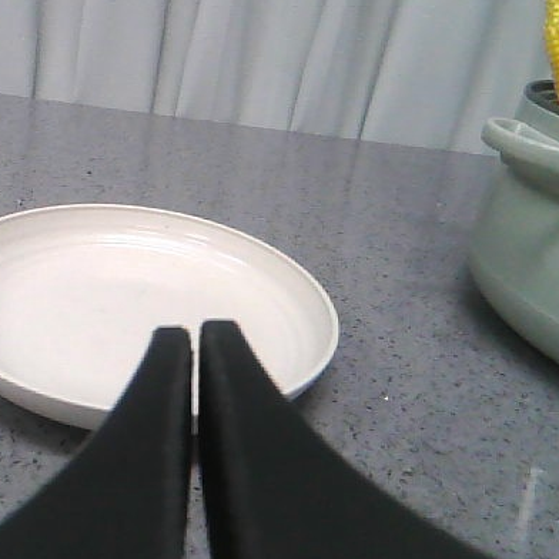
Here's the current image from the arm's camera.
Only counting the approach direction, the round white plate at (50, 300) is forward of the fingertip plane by 8.6 in.
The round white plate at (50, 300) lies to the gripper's left.
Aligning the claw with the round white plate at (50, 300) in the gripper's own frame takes 2.7 in to the left and 4.5 in down.
